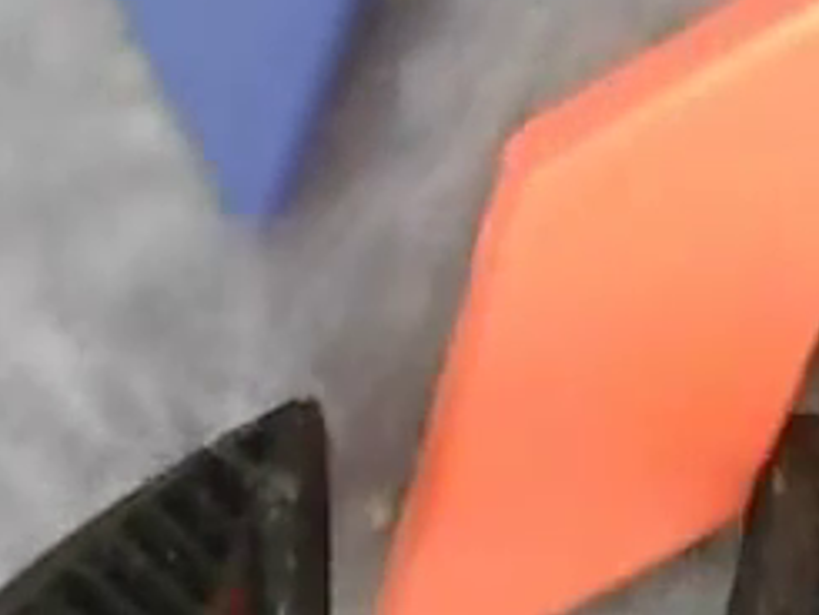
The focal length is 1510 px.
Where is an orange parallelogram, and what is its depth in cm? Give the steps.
Position in the image: (673, 222)
Opposite edges: (483, 223), (809, 352)
Size in pixels = sqrt((809 - 483)**2 + (352 - 223)**2) = 351 px
Physical size ~ 2.8 cm
Distance = focal length * physical size / size in pixels = 1510 * 2.8 / 351 = 12.0 cm
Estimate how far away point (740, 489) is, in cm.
12.3
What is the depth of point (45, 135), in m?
0.12
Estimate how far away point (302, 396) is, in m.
0.13
